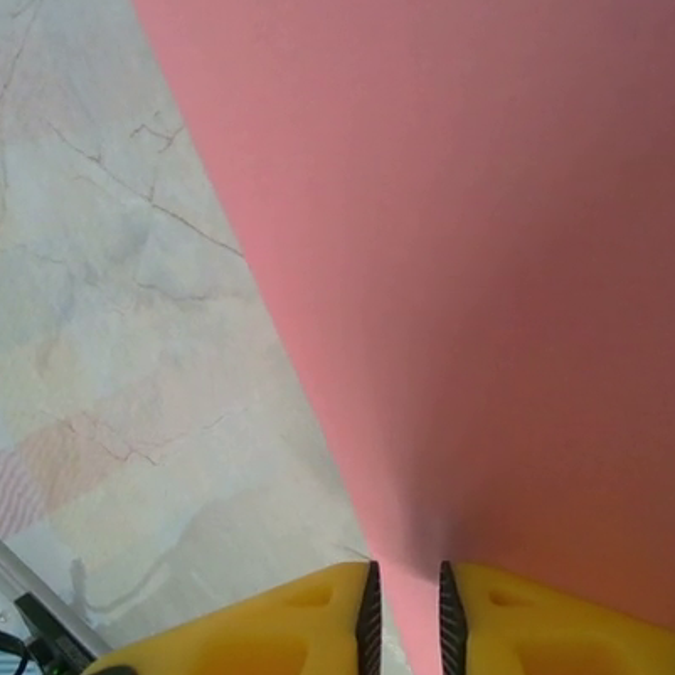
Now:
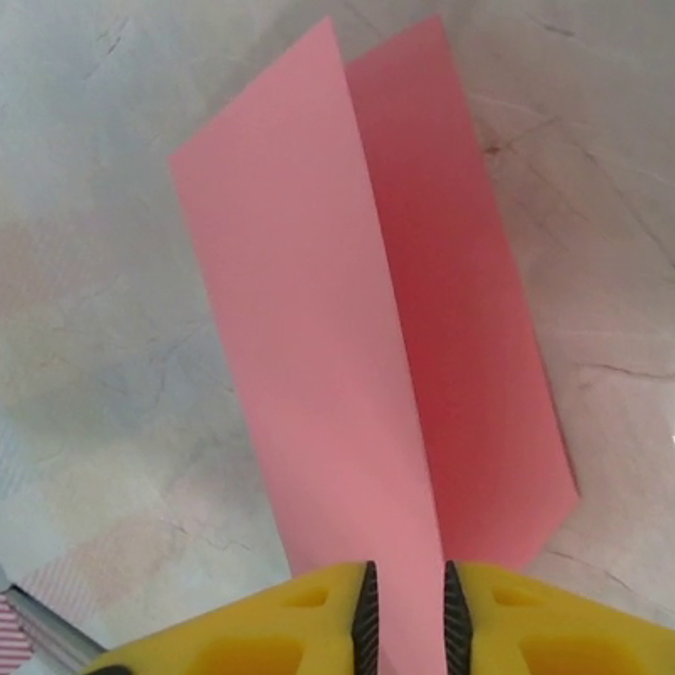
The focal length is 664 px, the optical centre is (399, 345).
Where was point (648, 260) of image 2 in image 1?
out of view
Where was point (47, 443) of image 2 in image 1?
out of view
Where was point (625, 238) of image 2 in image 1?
out of view
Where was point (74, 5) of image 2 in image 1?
out of view
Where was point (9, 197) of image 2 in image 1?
out of view
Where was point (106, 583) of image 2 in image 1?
[11, 490]
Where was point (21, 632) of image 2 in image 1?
out of view
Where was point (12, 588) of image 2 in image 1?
out of view
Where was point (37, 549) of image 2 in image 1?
out of view
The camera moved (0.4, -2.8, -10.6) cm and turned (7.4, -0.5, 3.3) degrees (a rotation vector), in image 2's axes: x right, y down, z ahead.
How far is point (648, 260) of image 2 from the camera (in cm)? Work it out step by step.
Same point in image 1: out of view, so can't triangulate
Depth ~ 11.3 cm
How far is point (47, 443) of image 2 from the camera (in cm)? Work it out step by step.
Same point in image 1: out of view, so can't triangulate
Depth ~ 37.4 cm
